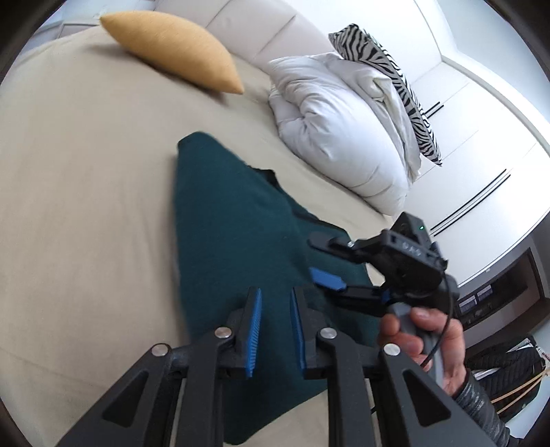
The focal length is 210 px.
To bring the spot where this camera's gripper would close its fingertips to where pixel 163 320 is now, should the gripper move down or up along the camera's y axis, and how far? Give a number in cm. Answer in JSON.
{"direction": "down", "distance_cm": 2.7}

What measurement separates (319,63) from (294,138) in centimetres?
34.2

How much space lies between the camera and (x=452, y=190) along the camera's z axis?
120.4cm

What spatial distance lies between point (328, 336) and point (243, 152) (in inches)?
12.91

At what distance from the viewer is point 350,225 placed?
1.615 ft

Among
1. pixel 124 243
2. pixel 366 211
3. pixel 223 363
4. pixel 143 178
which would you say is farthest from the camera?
pixel 366 211

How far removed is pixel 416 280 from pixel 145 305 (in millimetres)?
253

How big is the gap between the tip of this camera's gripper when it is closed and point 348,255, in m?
0.110

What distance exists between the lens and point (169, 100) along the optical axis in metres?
0.274

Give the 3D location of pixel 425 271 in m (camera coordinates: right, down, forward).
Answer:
(0.156, 0.039, 0.176)

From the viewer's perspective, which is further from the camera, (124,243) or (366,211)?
(366,211)

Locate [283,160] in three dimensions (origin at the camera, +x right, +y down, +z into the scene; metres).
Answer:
(0.017, -0.158, 0.434)

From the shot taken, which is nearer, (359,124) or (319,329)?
(319,329)

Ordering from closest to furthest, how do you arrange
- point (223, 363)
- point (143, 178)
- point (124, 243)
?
point (223, 363) < point (124, 243) < point (143, 178)

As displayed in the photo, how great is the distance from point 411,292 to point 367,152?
1.341 ft

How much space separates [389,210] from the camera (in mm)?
765

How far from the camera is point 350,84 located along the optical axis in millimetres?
466

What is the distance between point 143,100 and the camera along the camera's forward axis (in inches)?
8.99

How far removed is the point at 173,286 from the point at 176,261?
0.072 ft

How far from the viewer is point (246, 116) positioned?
1.520 feet

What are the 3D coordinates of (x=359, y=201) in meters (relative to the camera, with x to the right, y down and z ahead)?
(0.296, -0.114, 0.695)

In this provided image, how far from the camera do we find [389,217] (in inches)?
39.10

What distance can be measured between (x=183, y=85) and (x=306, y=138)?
32.2 centimetres

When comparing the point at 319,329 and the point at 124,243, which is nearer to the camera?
the point at 319,329

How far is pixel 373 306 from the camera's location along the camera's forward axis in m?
0.230

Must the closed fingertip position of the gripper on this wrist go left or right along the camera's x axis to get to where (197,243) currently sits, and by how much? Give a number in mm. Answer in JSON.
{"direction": "left", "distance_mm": 63}

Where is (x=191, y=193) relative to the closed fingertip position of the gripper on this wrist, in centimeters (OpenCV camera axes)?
(-7.9, -7.3, 5.4)
